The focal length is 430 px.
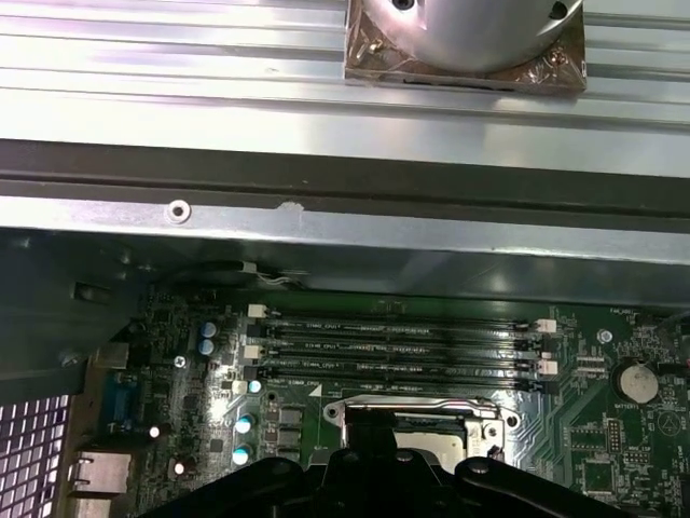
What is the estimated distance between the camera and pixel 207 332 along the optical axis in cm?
22.5

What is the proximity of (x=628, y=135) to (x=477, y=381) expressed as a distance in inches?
7.80

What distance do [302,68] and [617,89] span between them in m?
0.214

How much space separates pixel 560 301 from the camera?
23.2 centimetres

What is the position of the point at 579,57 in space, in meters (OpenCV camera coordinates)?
(0.156, -0.137, 0.280)

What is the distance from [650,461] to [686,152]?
0.199 metres

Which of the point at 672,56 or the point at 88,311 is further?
the point at 672,56

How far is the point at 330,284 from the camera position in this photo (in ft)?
0.734

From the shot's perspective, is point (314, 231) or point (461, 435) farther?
point (461, 435)

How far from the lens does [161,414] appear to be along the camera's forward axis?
0.226 m

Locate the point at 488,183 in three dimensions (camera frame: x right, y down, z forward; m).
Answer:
(0.030, -0.017, 0.089)

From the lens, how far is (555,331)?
0.218 meters

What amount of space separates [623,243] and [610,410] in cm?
18.4

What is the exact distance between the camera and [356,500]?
0.096m

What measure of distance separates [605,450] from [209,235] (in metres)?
0.240

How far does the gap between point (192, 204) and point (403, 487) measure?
0.083 m

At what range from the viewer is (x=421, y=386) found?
0.748ft

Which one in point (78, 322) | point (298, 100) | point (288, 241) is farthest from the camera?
point (298, 100)

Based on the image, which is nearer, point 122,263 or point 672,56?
point 122,263

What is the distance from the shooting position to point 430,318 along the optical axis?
0.770 feet

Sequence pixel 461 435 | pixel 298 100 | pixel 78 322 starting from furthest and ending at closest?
1. pixel 298 100
2. pixel 461 435
3. pixel 78 322

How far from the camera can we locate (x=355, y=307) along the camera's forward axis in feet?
0.774

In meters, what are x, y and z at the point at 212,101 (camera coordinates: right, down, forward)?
(-0.085, -0.106, 0.276)
